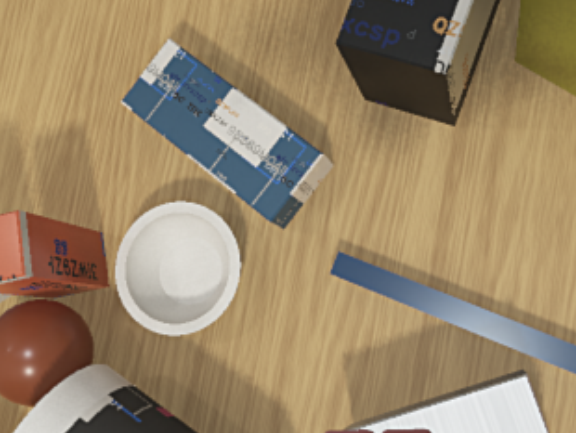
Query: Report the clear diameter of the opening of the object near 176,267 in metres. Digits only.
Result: 0.045
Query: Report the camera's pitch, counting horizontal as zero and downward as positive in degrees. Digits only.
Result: 73
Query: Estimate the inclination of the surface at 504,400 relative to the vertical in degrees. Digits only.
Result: 90
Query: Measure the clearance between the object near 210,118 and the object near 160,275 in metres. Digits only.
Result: 0.011
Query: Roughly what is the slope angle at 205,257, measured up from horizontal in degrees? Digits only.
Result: 1
